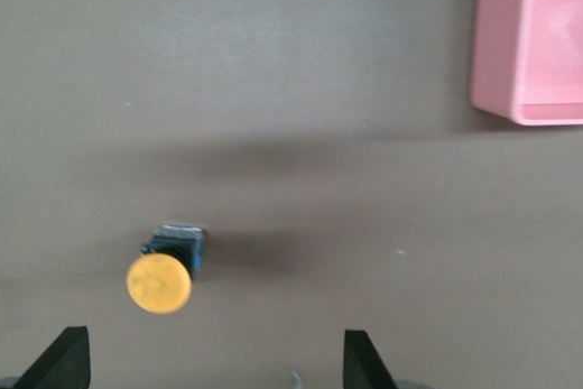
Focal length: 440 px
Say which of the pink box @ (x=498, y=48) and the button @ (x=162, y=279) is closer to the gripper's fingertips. The button
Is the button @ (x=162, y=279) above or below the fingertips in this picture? Above
